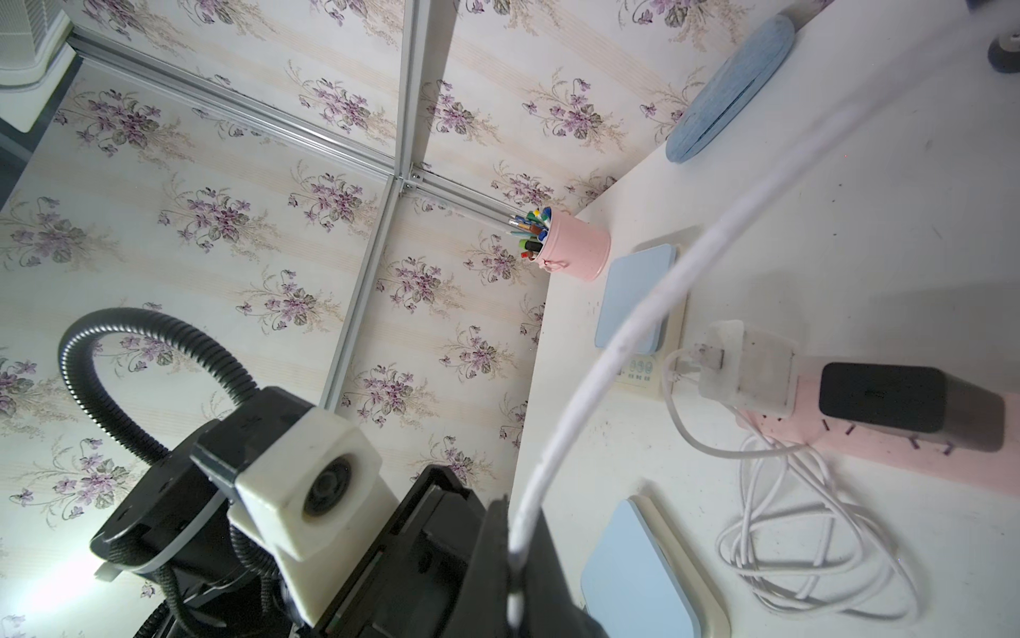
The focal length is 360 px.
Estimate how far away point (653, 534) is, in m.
0.343
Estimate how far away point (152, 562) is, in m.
0.150
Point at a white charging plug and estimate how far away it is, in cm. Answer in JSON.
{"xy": [745, 357], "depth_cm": 24.4}
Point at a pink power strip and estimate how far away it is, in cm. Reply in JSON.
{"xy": [915, 453], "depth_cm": 19.3}
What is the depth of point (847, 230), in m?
0.278
